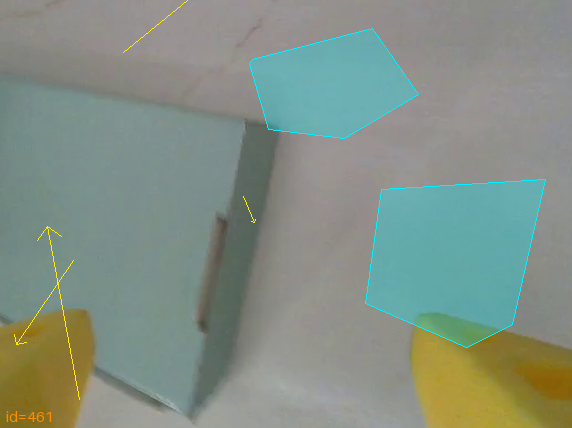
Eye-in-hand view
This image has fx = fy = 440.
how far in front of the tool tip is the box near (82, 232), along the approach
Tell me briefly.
112mm along the approach axis.
